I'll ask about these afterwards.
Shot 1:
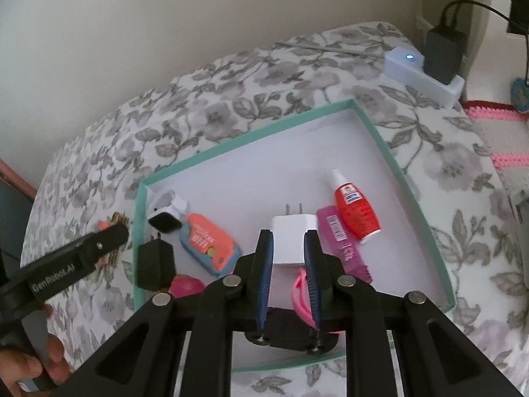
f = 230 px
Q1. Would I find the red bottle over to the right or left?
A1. Right.

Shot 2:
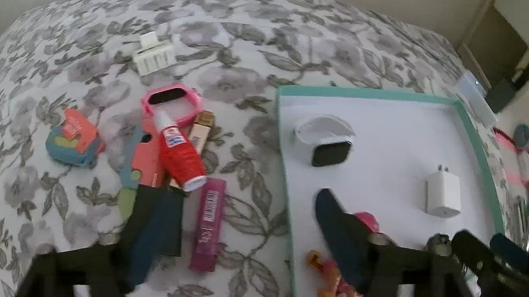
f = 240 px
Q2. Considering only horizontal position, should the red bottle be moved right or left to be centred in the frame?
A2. Right.

